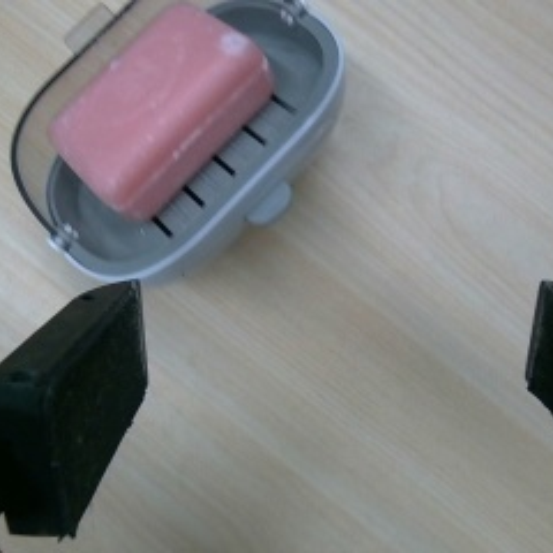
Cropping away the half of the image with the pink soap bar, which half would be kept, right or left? Right
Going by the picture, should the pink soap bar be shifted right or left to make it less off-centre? Right
